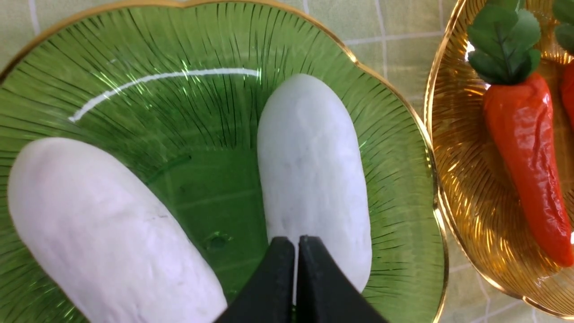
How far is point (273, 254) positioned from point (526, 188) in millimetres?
232

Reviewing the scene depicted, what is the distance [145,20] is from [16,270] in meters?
0.132

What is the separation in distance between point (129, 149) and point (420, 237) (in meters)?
0.167

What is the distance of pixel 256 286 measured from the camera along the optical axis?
87mm

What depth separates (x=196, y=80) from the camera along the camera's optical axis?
201 mm

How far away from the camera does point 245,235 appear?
0.234 m

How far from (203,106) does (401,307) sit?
0.160 metres

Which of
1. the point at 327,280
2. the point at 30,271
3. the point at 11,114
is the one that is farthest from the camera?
the point at 30,271

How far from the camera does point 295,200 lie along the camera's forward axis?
0.194 m

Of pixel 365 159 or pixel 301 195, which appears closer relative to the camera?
pixel 301 195

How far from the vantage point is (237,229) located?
0.232 metres

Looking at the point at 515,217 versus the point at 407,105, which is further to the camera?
the point at 515,217

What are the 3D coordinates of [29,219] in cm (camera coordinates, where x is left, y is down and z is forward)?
(10.4, 2.1, 16.3)

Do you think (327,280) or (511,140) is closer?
(327,280)

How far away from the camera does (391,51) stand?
0.261m

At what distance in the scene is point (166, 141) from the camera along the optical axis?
0.217 metres

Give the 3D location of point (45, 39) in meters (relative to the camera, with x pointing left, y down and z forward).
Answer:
(0.101, -0.053, 0.168)

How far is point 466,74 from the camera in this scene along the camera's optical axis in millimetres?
273

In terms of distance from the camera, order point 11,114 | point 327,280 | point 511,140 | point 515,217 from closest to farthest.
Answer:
point 327,280, point 11,114, point 511,140, point 515,217

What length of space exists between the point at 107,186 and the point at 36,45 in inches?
2.55

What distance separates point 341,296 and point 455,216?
20.6cm

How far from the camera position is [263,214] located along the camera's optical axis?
0.775 ft

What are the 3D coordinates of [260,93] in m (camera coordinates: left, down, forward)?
(0.015, -0.040, 0.219)
